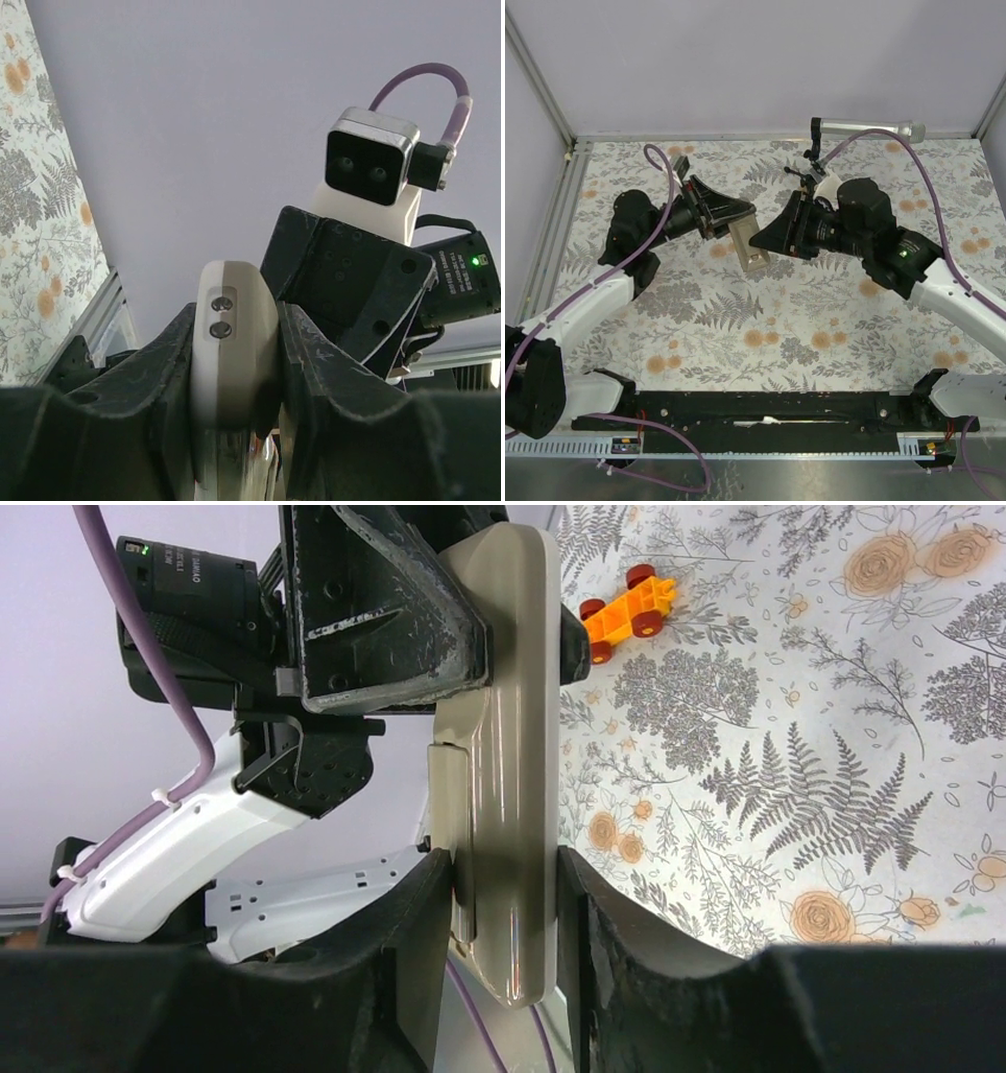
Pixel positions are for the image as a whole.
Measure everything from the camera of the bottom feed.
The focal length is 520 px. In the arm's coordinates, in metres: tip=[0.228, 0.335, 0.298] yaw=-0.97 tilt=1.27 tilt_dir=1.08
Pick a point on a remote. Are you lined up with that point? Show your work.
Remote: pixel (504, 730)
Going straight down, the gripper lands at: (504, 857)
Error right in the image ~ 0.021 m
Error up in the image ~ 0.031 m
Image right, in the arm's axes = (cos(yaw), sin(yaw)) = (cos(-0.97), sin(-0.97)) = (0.565, -0.825)
Image up, in the arm's axes = (-sin(yaw), cos(yaw)) = (0.825, 0.565)
Move = error right * image right + error up * image up = 0.021 * (0.565, -0.825) + 0.031 * (0.825, 0.565) = (0.037, 0.000) m
Target = tip + move = (0.228, 0.335) + (0.037, 0.000) = (0.265, 0.335) m
Distance to move = sqrt(0.037**2 + 0.000**2) = 0.037 m
Lined up (within 0.02 m)? 0.037 >= 0.02, so no
